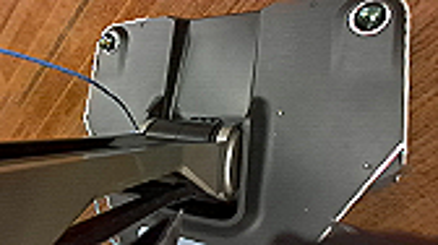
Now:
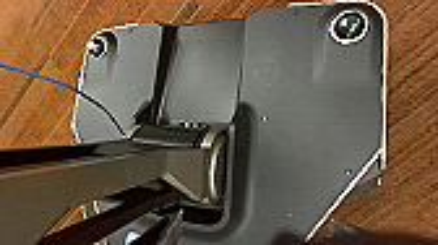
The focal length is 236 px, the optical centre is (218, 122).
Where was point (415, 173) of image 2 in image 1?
[434, 169]
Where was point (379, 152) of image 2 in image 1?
[400, 147]
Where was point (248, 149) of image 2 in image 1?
[264, 144]
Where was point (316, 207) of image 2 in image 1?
[334, 201]
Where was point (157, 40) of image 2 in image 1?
[170, 34]
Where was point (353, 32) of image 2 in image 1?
[374, 22]
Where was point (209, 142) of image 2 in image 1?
[225, 135]
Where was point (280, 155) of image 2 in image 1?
[296, 149]
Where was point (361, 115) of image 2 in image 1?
[381, 109]
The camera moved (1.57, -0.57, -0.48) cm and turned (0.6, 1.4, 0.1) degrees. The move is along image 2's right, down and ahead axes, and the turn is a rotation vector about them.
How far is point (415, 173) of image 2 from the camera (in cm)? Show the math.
In image 1: (434, 169)
Lens distortion: small
Corrected for the turn = (434, 169) rotated by (-0.6, -1.4, -0.1) degrees = (424, 170)
Shift in x = 424 - 415 = 9 px, too small to triangulate
Depth by eye ~ 53.5 cm
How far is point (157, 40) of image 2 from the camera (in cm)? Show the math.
In image 1: (170, 34)
Lens distortion: small
Corrected for the turn = (170, 34) rotated by (-0.6, -1.4, -0.1) degrees = (164, 36)
Shift in x = 164 - 157 = 7 px, too small to triangulate
Depth by eye ~ 52.5 cm
